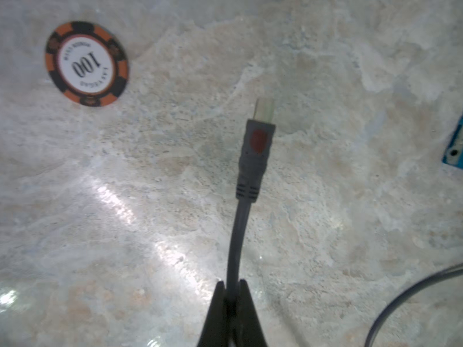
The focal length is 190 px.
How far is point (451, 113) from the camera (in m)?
0.164
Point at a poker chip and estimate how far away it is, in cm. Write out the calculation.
Pixel: (87, 66)
Endpoints: (60, 90), (113, 37)
Span in the image = √((113 - 60)² + (90 - 37)²) = 75 px
Real span ≈ 4.1 cm
Distance from the camera = focal length · real span / span in the image = 190 · 4.1 / 75 = 10.4 cm
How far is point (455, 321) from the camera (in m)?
0.223
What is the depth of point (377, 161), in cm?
16.0
